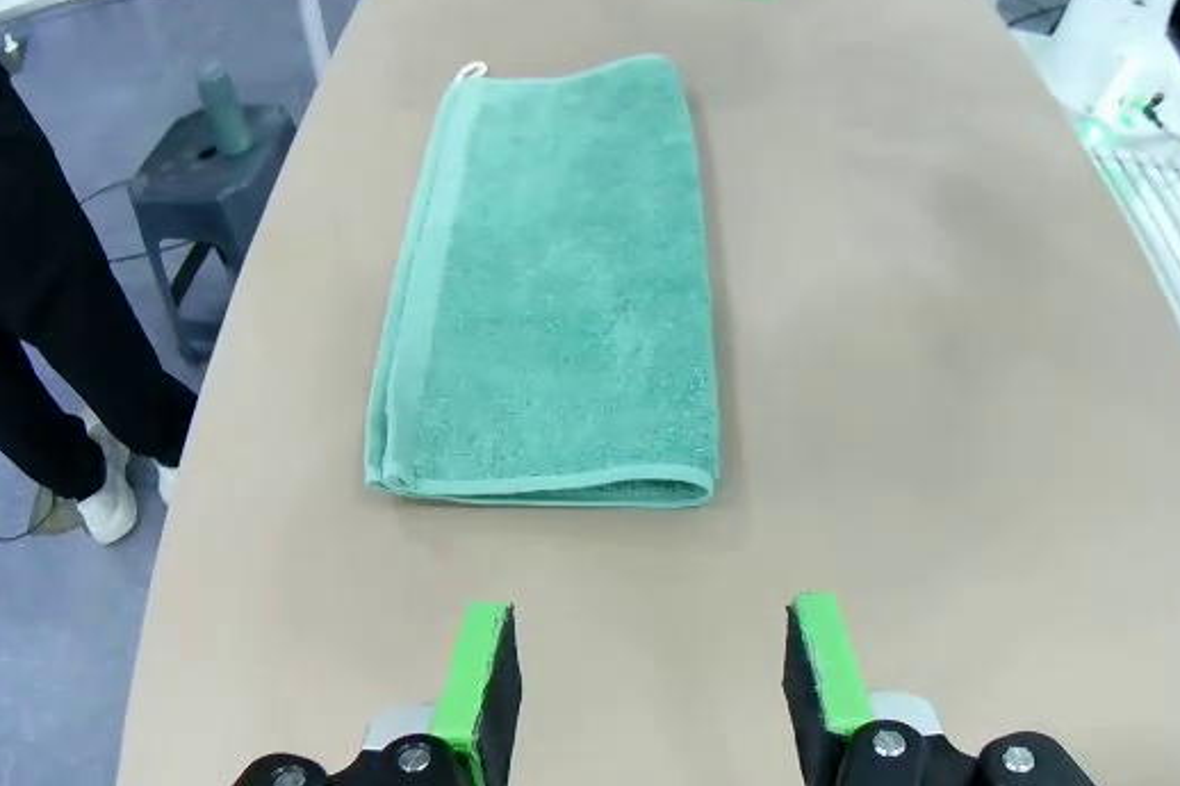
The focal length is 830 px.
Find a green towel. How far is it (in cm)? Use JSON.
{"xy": [545, 365], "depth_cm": 41.5}
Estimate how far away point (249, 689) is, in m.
0.32
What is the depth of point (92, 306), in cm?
92.2
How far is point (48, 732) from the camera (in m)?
1.08
